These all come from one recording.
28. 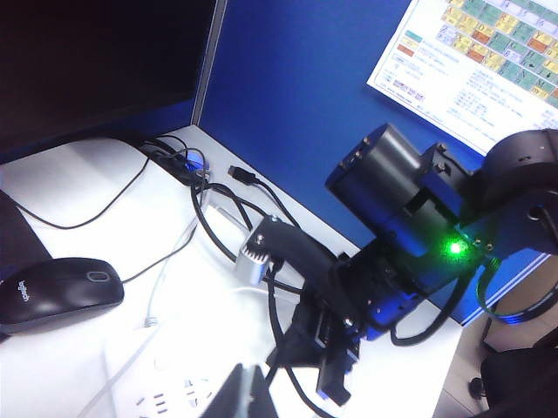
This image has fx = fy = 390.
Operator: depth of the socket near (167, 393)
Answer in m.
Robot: 0.329 m
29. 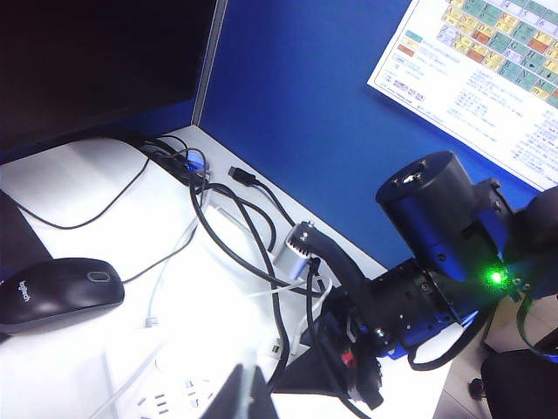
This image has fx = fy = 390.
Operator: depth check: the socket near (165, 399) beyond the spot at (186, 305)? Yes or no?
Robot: no
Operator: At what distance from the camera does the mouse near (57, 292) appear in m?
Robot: 0.342 m
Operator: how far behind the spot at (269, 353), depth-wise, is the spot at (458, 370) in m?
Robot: 1.137 m
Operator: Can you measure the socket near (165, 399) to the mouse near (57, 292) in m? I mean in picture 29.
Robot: 0.130 m
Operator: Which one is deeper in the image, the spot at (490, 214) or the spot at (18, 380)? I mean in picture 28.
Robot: the spot at (18, 380)
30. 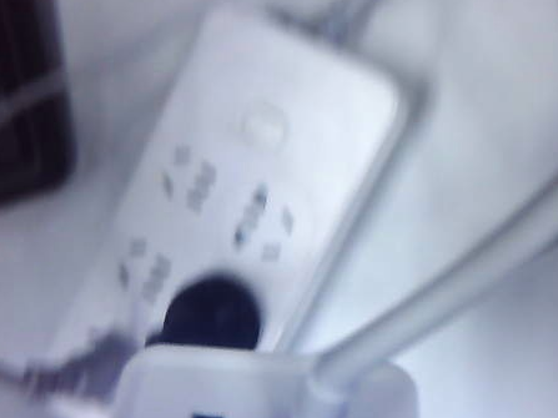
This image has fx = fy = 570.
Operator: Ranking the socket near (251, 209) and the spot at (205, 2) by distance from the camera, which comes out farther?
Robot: the spot at (205, 2)
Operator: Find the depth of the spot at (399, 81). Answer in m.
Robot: 0.235 m
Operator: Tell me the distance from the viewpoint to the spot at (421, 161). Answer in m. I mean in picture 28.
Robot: 0.249 m
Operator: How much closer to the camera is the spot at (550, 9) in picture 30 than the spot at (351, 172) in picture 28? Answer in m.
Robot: 0.037 m
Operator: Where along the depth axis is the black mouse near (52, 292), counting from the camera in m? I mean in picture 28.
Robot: 0.340 m
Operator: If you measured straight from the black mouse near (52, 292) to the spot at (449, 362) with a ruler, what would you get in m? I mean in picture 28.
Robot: 0.501 m
